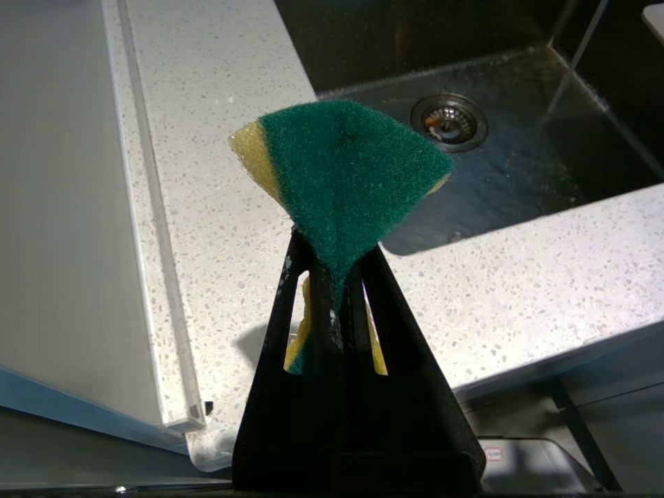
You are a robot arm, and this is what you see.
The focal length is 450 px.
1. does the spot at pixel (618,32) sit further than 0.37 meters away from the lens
Yep.
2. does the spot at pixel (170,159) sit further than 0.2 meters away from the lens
Yep.
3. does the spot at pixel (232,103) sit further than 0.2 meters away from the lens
Yep.
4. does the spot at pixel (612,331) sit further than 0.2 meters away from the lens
Yep.
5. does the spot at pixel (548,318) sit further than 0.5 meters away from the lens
Nope.
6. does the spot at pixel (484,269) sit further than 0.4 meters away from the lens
Nope.
